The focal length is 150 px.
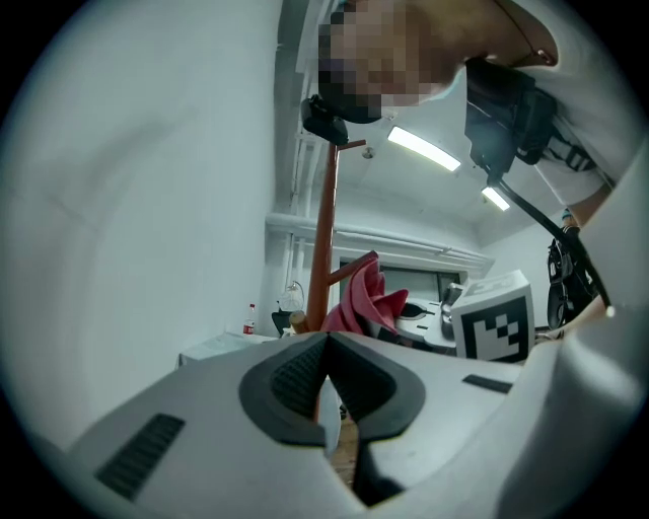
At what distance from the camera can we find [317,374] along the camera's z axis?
9.0cm

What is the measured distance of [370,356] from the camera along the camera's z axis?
0.073 m

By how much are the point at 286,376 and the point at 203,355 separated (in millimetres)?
685

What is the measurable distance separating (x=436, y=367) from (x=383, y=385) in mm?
27

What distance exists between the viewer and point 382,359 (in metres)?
0.068

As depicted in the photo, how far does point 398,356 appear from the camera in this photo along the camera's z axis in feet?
0.226

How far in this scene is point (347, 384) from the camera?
82 millimetres

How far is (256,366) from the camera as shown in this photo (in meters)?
0.060

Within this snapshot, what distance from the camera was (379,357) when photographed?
7.1cm

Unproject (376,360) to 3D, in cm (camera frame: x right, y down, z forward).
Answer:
(2.8, 5.2, 6.8)

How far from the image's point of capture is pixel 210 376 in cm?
4.7

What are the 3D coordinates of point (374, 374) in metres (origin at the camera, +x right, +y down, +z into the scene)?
(0.025, 0.057, 0.063)

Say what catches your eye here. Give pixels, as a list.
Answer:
- pole (325,234)
